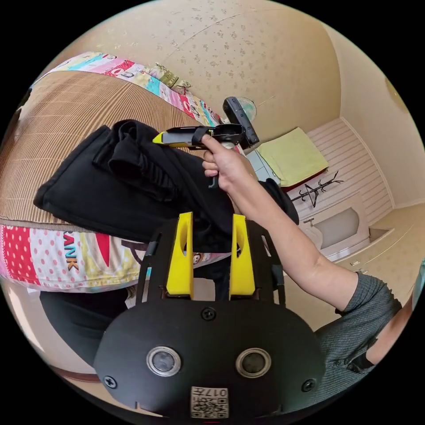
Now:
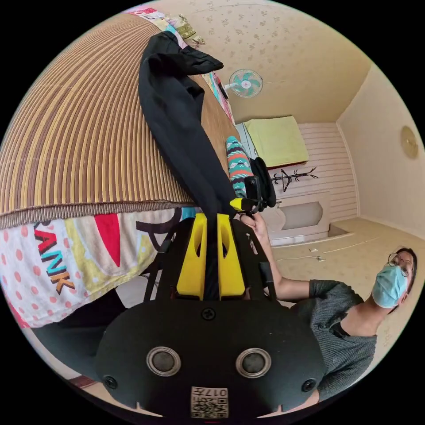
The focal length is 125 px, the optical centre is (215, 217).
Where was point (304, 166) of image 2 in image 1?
[327, 173]
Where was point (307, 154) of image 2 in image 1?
[325, 161]
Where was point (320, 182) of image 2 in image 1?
[347, 186]
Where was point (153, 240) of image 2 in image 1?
[134, 254]
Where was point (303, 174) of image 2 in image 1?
[327, 182]
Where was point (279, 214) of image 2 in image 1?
[314, 232]
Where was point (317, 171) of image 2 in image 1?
[340, 175]
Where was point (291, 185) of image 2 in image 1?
[320, 198]
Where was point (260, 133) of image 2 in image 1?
[274, 154]
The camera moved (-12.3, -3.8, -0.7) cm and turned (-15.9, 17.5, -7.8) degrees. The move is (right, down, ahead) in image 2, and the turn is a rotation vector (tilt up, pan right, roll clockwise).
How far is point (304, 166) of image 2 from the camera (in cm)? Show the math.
Same point in image 1: (327, 173)
Lens distortion: too large to triangulate
Estimated depth ≈ 164.3 cm
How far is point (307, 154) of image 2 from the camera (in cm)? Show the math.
Same point in image 1: (325, 161)
Lens distortion: too large to triangulate
Estimated depth ≈ 147.3 cm
